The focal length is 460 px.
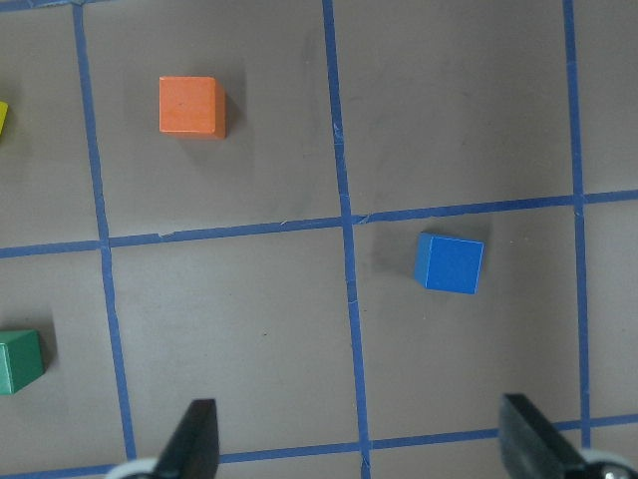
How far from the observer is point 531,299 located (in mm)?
477

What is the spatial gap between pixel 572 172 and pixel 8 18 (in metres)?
0.575

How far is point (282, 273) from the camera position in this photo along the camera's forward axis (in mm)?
471

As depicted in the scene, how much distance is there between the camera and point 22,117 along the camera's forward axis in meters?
0.453

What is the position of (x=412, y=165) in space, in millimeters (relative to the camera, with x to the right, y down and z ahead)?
(91, -74, 463)

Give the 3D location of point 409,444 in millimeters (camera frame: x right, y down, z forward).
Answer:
(93, 216, 488)

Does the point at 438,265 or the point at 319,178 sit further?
the point at 319,178

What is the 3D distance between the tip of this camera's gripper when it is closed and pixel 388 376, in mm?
338

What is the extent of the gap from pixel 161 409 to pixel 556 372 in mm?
413

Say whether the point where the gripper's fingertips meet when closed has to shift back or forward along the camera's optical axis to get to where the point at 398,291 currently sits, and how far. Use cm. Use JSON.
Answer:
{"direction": "forward", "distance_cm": 31.4}

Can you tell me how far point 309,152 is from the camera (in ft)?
1.511

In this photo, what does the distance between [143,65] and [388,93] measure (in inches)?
9.48

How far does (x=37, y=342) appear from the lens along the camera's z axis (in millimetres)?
468

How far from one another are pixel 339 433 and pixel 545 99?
0.399m

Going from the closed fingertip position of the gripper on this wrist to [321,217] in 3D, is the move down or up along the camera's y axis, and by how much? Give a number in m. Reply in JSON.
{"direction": "up", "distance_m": 0.080}

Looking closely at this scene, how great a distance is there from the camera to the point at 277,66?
1.485ft

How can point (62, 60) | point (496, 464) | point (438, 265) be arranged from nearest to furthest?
point (438, 265), point (62, 60), point (496, 464)

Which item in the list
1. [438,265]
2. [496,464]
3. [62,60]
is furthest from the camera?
[496,464]

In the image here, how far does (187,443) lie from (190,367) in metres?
0.381

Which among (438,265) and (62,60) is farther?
(62,60)

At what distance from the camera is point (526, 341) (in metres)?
0.481

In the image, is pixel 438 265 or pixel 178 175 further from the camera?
pixel 178 175

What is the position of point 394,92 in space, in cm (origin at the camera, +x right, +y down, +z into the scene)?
(7.2, -14.5, 45.6)

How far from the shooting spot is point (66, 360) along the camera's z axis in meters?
0.474

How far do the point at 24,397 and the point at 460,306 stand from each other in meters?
0.459

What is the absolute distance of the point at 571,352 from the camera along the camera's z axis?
1.583 ft

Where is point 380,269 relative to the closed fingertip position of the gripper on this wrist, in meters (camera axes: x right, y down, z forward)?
(0.048, -0.027, 0.312)
